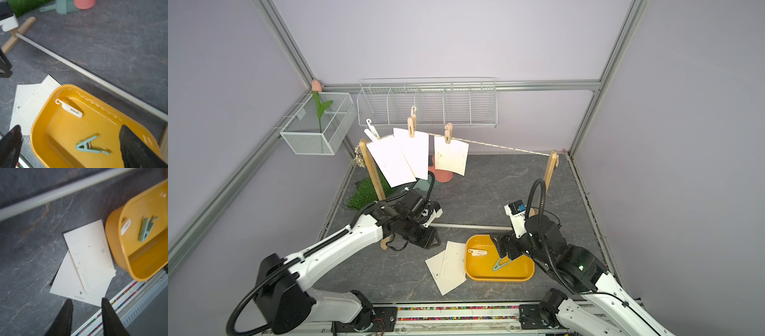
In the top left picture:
The left/right gap between the gripper fingers and the green peg at x=84, y=149 measures 4 cm right.
Counting only the direction the gripper points, the green peg at x=84, y=149 is ahead of the jaw tips by 10 cm.
The gripper, to aim squarely at the green peg at x=84, y=149, must move in the image down.
Counting only the direction the gripper points, the white peg at x=69, y=108 is ahead of the jaw tips by 16 cm.
